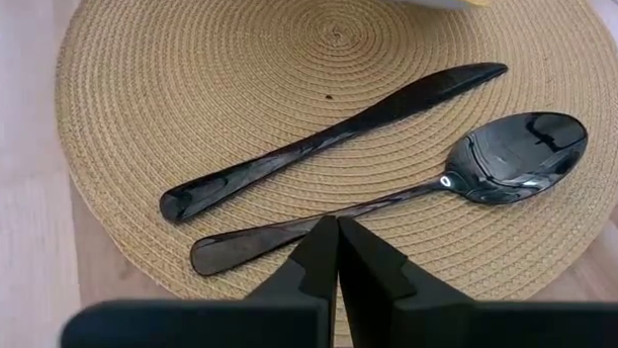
The 3D distance between pixel 119,77 and pixel 508,182 comes to 8.7 inches.
The 3D distance between pixel 53,24 and pixel 259,220 comes to 7.5 inches.
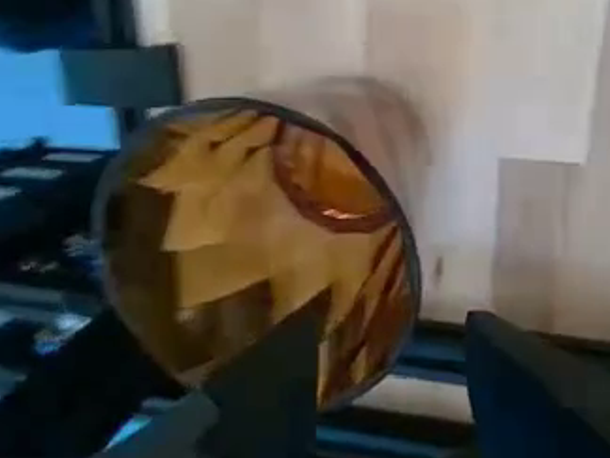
The 3D distance between pixel 601,338 and pixel 36,240 comes to 10.4 inches.
The 3D distance between pixel 98,106 and pixel 177,53 comes to 1.8 inches.
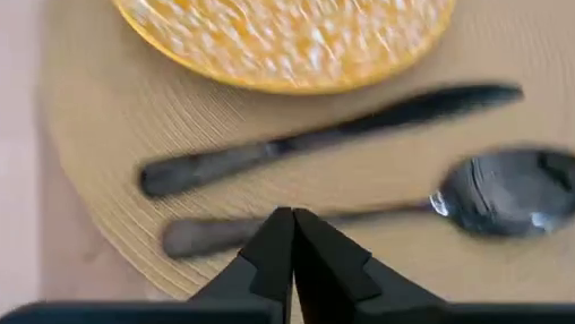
The 3D distance between pixel 215,211 and pixel 311,176 comes to 1.9 inches.
The 3D distance between pixel 6,280 and pixel 401,95 comes to 8.2 inches.
